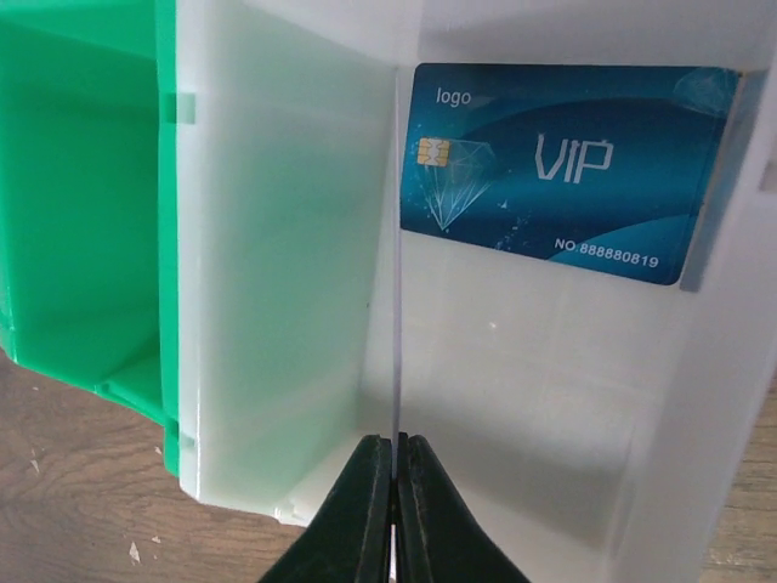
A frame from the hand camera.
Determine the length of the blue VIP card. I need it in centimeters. 8.7 centimetres
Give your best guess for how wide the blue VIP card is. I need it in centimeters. 5.4 centimetres
